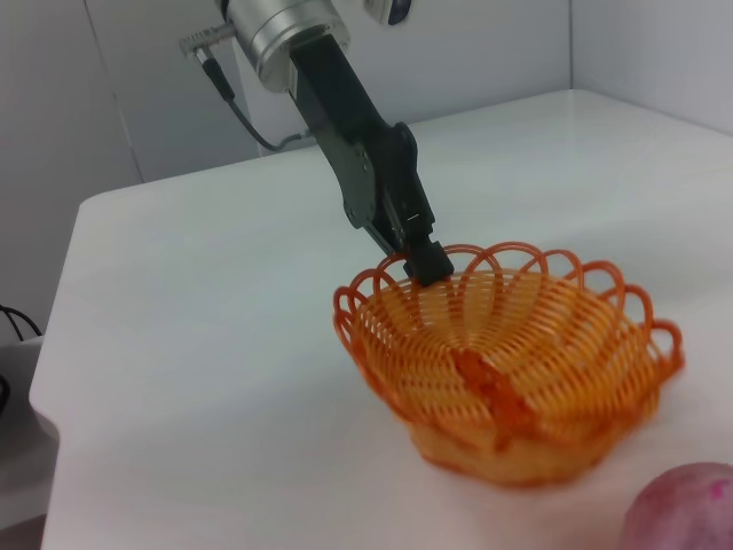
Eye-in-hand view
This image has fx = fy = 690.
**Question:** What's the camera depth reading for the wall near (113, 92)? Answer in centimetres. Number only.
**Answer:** 105

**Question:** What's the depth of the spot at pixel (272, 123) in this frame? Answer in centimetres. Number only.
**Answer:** 81

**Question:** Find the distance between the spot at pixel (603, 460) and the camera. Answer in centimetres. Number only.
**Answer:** 30

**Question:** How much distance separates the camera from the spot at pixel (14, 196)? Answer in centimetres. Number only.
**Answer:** 109

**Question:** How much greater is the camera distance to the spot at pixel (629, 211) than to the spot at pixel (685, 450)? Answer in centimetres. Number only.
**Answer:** 22

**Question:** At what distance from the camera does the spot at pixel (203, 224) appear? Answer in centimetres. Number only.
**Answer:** 63

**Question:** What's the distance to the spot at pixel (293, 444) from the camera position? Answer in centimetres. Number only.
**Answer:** 34

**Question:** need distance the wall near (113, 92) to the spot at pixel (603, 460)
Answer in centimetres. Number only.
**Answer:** 97

